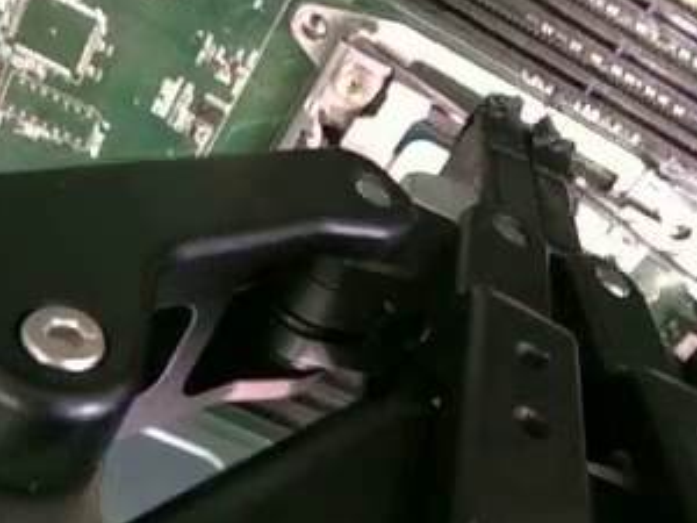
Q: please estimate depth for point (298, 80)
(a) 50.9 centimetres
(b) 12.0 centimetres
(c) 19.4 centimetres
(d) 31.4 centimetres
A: (c) 19.4 centimetres
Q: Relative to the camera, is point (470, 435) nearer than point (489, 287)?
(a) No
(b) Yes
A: (b) Yes
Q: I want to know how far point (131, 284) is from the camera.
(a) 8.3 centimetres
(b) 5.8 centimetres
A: (a) 8.3 centimetres
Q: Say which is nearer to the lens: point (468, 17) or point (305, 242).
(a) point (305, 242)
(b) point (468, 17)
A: (a) point (305, 242)
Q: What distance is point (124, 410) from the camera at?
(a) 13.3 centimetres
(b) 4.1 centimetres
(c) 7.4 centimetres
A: (c) 7.4 centimetres
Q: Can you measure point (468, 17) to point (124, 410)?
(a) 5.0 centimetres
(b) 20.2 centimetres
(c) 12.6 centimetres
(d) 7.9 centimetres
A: (c) 12.6 centimetres
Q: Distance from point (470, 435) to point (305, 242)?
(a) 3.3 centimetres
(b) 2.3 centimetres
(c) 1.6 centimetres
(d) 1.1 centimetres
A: (a) 3.3 centimetres
